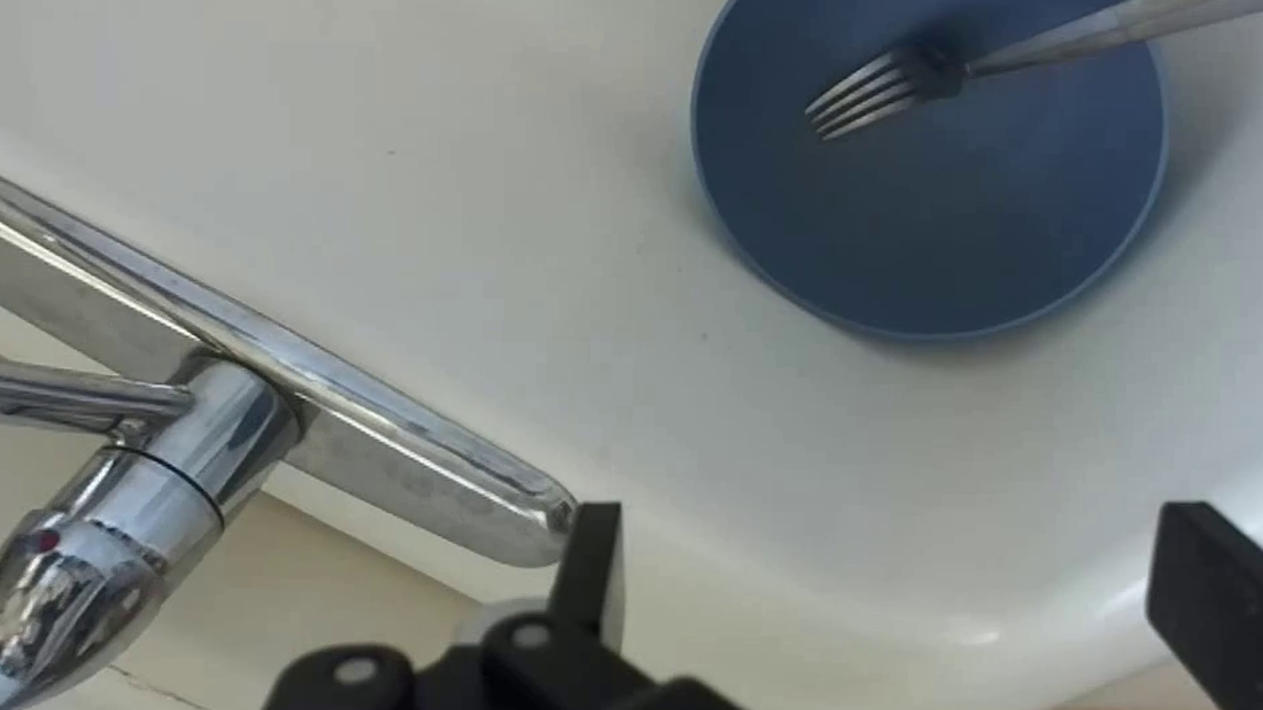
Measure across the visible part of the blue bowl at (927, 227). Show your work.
Actual size: about 16.8 cm
Edges: (693, 137), (1165, 137)
Apparent size = 1165 - 693 = 472 px
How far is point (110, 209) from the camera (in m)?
0.329
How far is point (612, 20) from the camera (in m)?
0.397
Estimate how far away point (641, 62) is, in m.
0.400
